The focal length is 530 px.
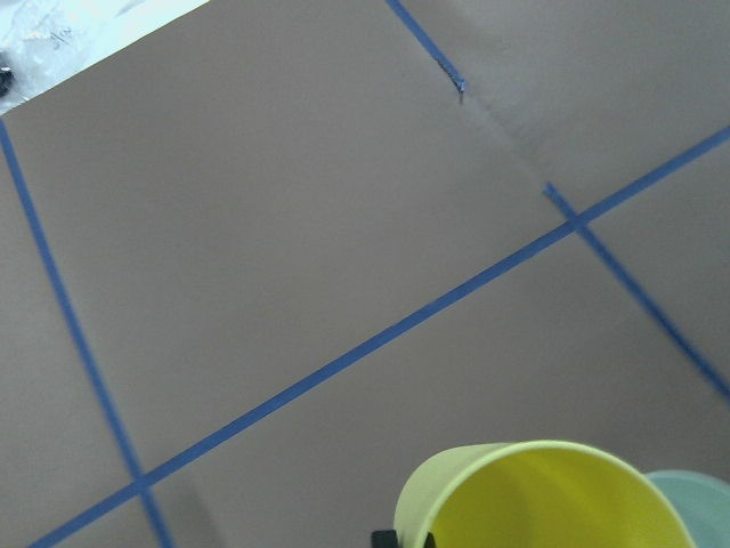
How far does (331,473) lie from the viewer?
38.7cm

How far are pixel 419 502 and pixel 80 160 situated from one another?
18.49 inches

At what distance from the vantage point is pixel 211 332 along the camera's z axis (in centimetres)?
43.4

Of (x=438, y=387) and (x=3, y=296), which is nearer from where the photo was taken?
(x=438, y=387)

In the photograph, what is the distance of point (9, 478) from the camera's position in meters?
0.42

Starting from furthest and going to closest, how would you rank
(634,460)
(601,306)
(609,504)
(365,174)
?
(365,174), (601,306), (634,460), (609,504)

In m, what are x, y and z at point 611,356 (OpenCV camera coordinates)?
(0.179, 0.058, 0.386)

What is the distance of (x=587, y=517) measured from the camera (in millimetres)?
197

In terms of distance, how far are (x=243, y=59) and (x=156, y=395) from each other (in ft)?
1.06

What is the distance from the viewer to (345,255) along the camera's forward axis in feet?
1.44

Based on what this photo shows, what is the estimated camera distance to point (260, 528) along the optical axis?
38.2 centimetres

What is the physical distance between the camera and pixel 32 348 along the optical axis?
17.76 inches

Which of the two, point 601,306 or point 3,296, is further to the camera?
point 3,296

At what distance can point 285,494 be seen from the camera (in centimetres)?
38.7

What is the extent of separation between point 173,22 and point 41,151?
18.5cm

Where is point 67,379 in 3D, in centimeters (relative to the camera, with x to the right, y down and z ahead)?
(-24.6, 8.5, 43.8)

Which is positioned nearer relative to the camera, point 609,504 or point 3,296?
point 609,504

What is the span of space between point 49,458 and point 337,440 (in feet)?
0.76

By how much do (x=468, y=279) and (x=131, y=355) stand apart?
0.923 feet

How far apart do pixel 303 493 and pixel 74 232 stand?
1.020 feet

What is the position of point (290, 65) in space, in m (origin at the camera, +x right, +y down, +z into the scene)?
(-0.072, -0.202, 0.507)

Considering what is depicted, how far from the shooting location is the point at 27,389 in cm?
44.0

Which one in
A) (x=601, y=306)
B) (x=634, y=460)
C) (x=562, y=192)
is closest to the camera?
(x=634, y=460)
